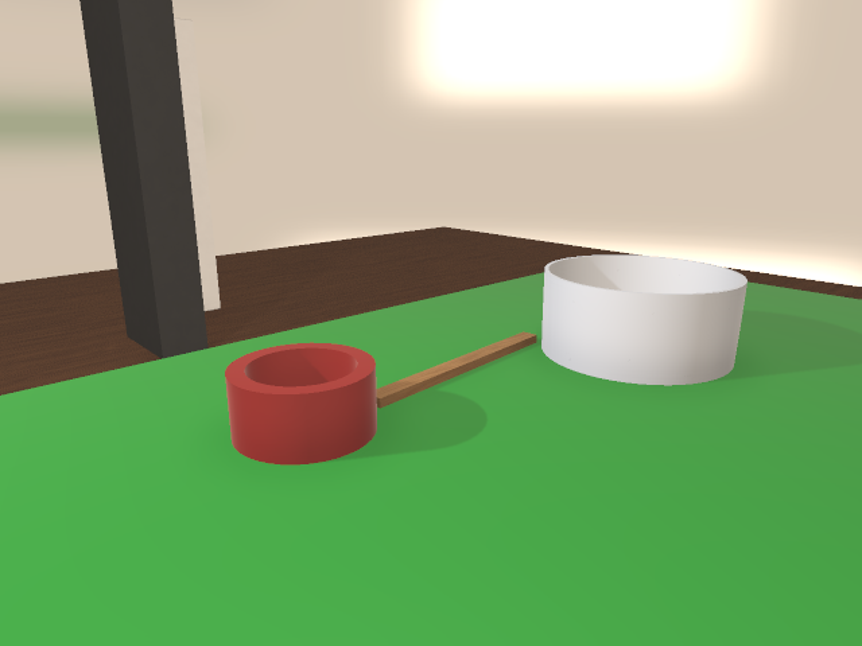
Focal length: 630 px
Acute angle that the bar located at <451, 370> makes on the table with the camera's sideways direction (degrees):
48
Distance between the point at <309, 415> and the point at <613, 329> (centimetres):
27
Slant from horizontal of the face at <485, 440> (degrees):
0
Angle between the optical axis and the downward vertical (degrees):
74
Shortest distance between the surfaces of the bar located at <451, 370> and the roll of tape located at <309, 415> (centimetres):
1
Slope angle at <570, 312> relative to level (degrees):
89
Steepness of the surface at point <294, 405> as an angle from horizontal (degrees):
90
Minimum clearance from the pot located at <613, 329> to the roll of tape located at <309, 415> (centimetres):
19
